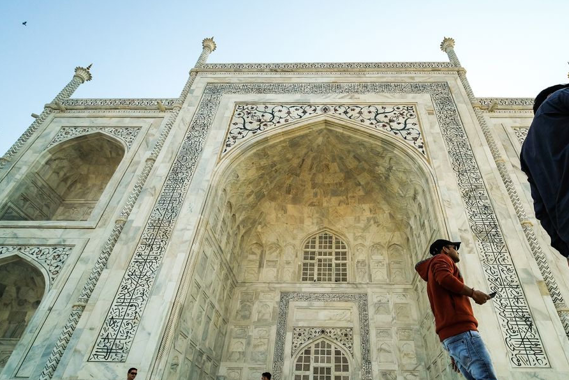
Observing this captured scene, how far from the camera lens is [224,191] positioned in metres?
9.81

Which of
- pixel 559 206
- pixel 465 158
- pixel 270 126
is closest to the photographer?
pixel 559 206

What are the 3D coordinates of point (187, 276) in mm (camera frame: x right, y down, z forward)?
(-1913, 1775, 7708)

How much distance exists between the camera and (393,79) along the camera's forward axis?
1136cm

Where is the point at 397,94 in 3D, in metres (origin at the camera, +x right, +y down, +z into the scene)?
(3.39, -2.82, 10.87)

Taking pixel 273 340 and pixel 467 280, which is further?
pixel 273 340

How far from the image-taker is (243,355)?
9.40 m

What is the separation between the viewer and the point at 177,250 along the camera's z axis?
794cm

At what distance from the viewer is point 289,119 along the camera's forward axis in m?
10.6

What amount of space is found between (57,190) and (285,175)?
6.63 metres

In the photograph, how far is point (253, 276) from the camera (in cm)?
1086

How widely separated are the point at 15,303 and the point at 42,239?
7.31 ft

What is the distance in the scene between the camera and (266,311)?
10094mm

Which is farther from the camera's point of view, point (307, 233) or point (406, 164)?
point (307, 233)

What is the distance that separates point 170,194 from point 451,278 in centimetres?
759

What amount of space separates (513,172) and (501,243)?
251 centimetres

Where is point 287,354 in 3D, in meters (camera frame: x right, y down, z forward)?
(0.10, 4.23, 9.29)

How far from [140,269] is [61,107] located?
24.4 ft

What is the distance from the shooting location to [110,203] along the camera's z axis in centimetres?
976

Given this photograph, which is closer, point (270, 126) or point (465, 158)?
point (465, 158)

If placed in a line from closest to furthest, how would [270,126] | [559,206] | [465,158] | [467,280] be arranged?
[559,206], [467,280], [465,158], [270,126]

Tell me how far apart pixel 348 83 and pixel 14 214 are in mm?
9738

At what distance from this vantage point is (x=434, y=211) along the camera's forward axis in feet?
26.4
